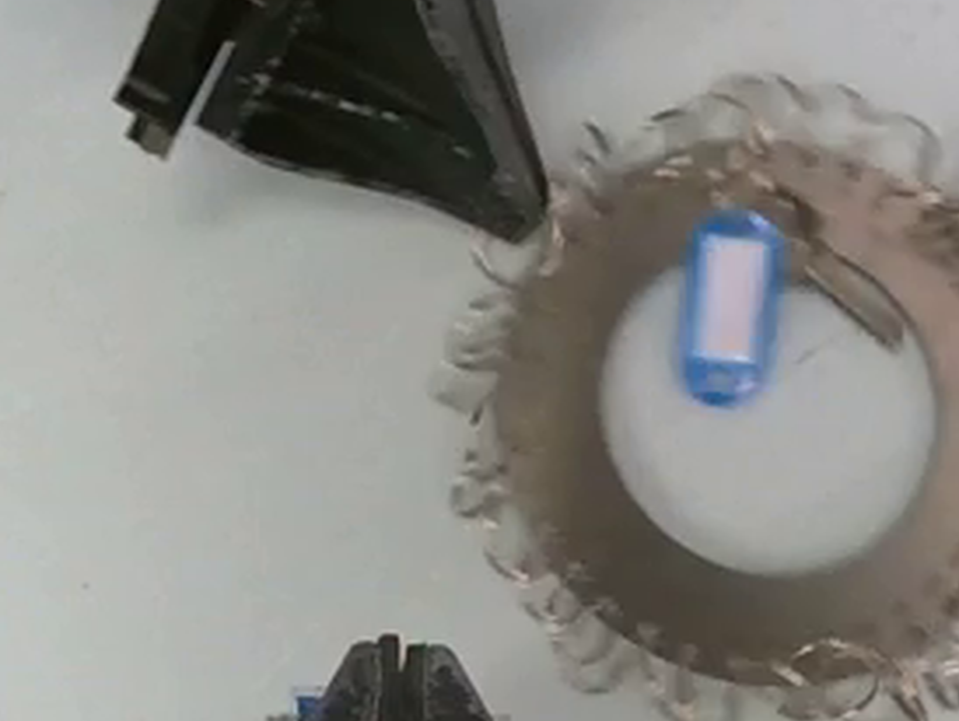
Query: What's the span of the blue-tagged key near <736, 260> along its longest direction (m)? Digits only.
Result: 0.051
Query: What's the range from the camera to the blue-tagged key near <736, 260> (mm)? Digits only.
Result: 344
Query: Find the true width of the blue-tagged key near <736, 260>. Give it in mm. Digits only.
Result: 22
